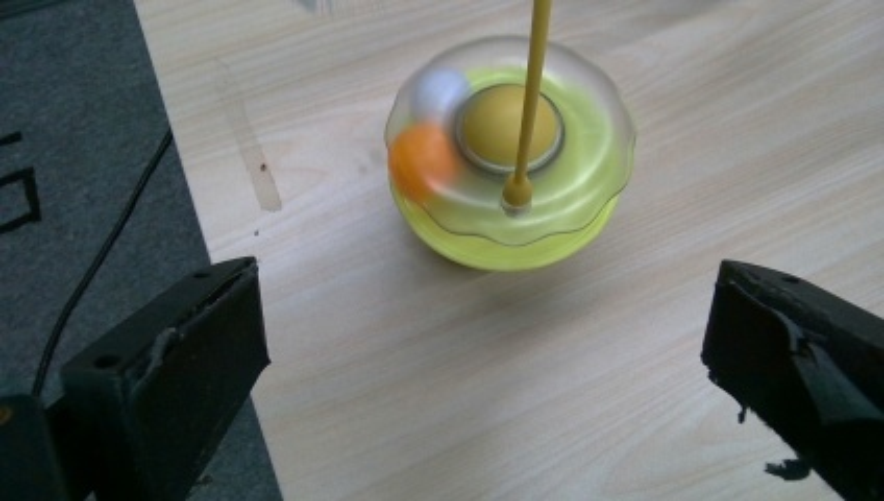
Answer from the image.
Give me the width of the orange ball, please. Answer in centimetres.
2.2 cm
